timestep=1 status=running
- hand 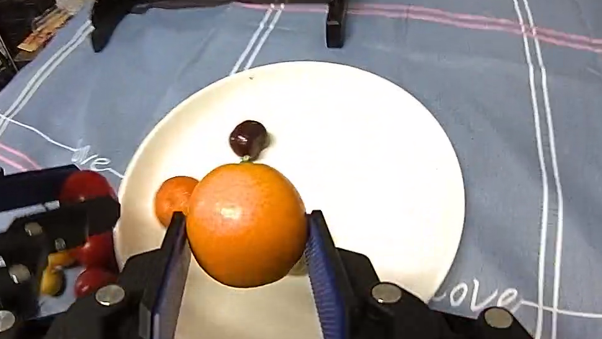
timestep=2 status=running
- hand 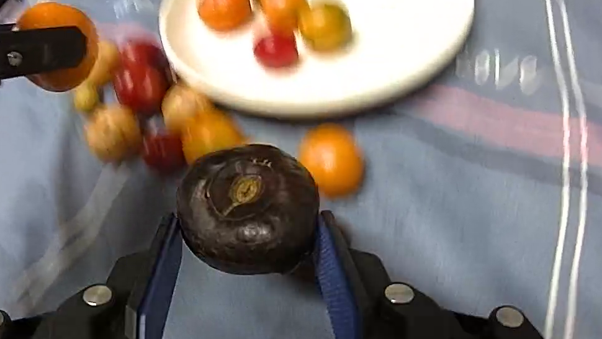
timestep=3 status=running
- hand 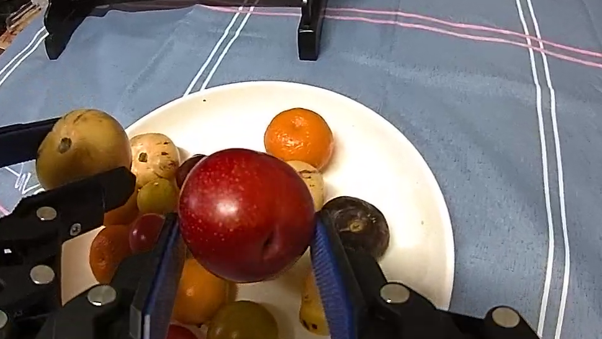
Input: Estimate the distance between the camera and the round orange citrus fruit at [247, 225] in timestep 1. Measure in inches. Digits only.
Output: 4.0
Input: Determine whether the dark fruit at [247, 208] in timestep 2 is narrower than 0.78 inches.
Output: No
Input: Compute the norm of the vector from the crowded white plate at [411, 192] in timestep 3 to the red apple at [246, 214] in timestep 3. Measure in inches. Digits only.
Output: 6.1
